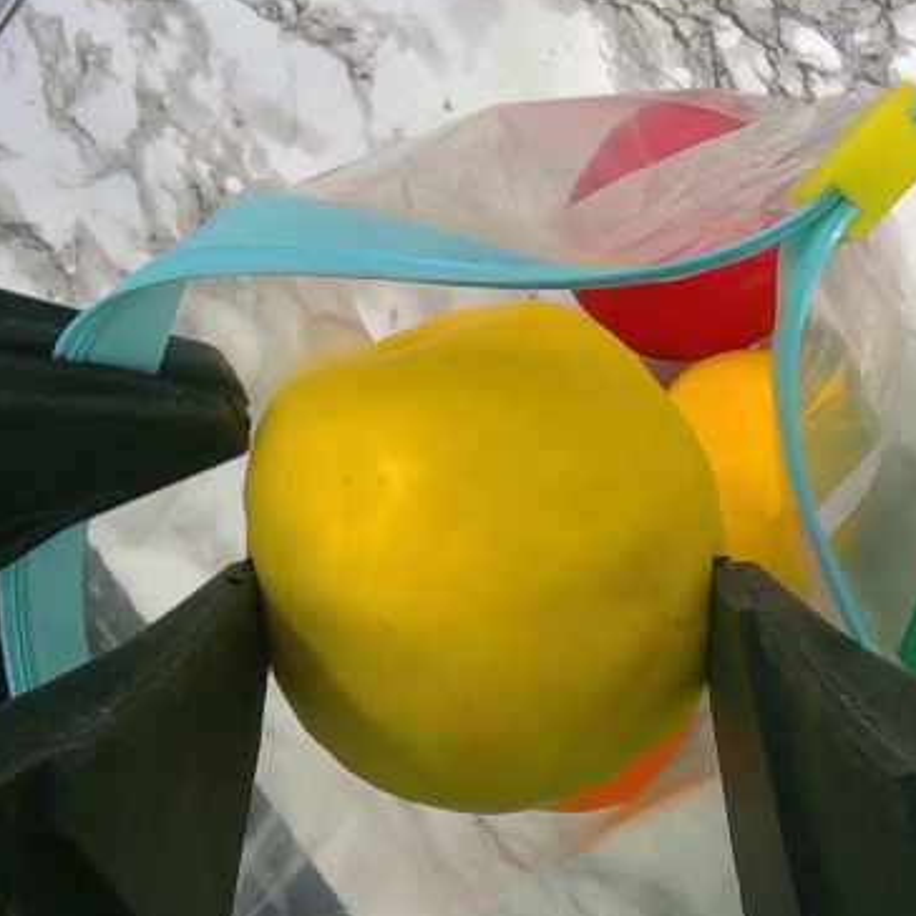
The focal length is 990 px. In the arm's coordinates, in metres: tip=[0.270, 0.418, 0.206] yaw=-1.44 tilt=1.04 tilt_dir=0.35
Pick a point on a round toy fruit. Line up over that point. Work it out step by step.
Round toy fruit: pixel (484, 524)
Going straight down, the gripper lands at: (507, 586)
Gap right in the picture ~ 0.008 m (measured parallel to the ground, though from here the point appears left of the landing spot)
Gap up in the picture ~ 0.008 m
Picture right, in the arm's axes = (cos(yaw), sin(yaw)) = (cos(-1.44), sin(-1.44)) = (0.130, -0.991)
Picture up, in the arm's axes = (-sin(yaw), cos(yaw)) = (0.991, 0.130)
Move = gap right * picture right + gap up * picture up = 0.008 * (0.130, -0.991) + 0.008 * (0.991, 0.130) = (0.009, -0.007) m
Target = tip + move = (0.270, 0.418) + (0.009, -0.007) = (0.279, 0.411) m
Length of the move = sqrt(0.009**2 + (-0.007)**2) = 0.011 m
Already lined up (within 0.02 m)? 0.011 < 0.02, so yes
